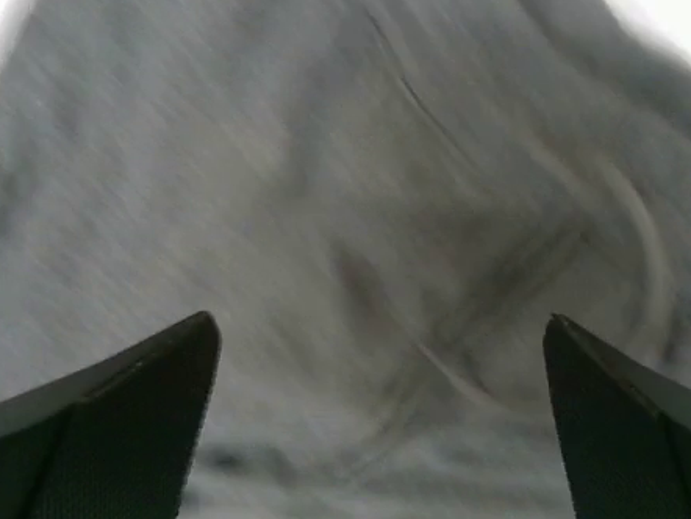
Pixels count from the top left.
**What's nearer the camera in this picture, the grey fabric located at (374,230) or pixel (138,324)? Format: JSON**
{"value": "grey fabric located at (374,230)"}

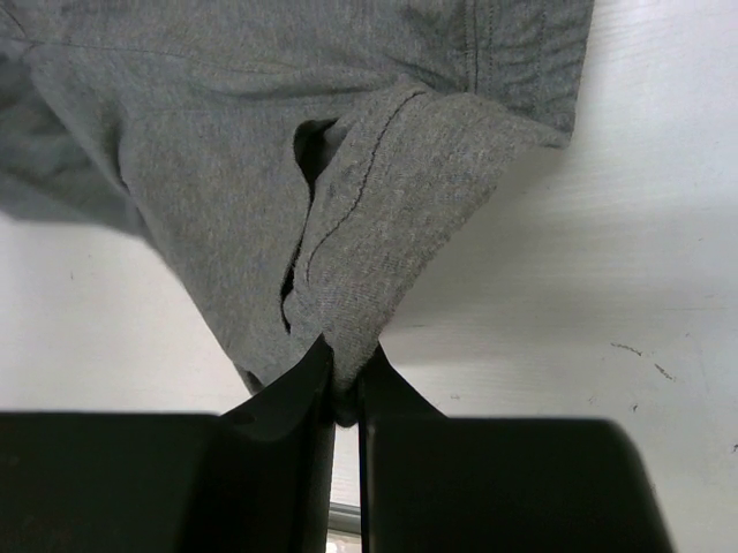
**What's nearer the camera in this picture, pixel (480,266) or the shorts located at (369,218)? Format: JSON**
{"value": "shorts located at (369,218)"}

